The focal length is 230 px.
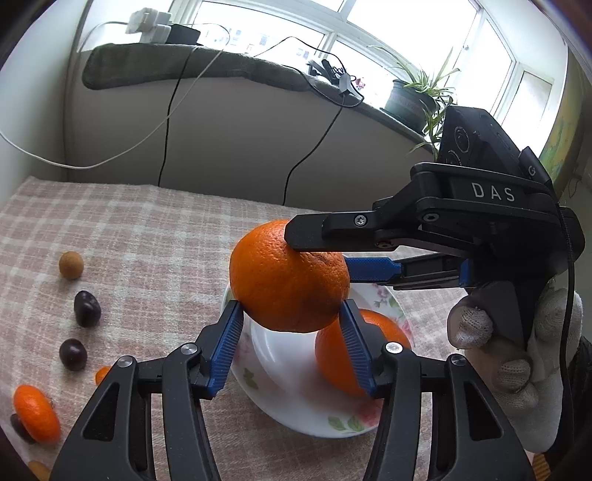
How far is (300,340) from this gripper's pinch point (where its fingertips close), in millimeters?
67

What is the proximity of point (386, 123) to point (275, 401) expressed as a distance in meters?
0.50

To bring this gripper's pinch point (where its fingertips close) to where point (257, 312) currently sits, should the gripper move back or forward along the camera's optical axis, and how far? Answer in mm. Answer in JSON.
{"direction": "back", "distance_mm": 20}

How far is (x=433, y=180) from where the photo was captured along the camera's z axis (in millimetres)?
62

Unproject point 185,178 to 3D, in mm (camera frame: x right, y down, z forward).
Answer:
(-191, -122, 368)

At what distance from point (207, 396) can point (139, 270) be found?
6.07 inches

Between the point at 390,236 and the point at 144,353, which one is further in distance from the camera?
the point at 144,353

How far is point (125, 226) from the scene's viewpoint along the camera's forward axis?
0.632ft

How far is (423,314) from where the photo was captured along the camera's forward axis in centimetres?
27.0

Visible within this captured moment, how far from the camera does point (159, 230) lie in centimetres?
21.2

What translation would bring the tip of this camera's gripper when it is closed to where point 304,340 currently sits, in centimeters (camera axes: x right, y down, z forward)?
(1.1, 4.5, 5.0)

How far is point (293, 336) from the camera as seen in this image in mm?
180

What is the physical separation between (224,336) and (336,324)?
8.6cm

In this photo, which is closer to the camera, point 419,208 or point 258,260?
point 419,208

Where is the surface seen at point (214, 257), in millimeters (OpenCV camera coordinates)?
(-76, 11, 216)

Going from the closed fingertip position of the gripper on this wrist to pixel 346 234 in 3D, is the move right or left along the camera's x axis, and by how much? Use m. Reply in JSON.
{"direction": "right", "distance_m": 0.024}

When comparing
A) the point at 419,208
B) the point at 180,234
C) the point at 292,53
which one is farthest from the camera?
the point at 292,53

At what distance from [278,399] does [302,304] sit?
0.07 meters

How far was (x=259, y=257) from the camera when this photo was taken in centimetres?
11.1

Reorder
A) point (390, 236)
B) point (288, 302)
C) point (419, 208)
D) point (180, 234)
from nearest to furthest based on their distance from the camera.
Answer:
point (419, 208) < point (390, 236) < point (288, 302) < point (180, 234)

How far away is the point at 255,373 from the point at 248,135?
0.35 meters

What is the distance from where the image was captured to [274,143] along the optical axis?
37.2cm

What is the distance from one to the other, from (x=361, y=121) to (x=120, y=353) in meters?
0.49

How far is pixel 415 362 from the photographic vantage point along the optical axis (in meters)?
0.06

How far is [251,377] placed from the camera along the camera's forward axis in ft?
0.40

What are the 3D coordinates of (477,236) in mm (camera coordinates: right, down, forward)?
(81, -4, 75)

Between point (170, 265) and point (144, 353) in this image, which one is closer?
point (144, 353)
